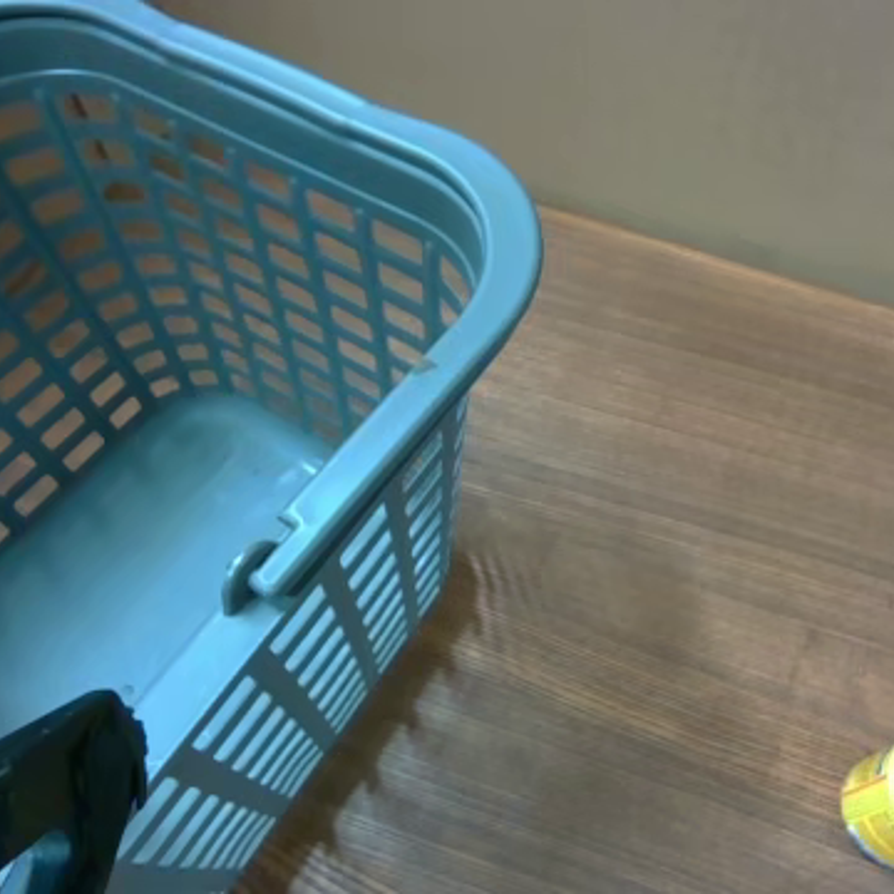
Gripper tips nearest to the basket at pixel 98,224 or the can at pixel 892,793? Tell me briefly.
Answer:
Nearer: the can
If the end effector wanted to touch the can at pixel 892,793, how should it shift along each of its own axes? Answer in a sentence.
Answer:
The gripper should go 16.7 cm to the right, 24.2 cm down and 19.8 cm forward.
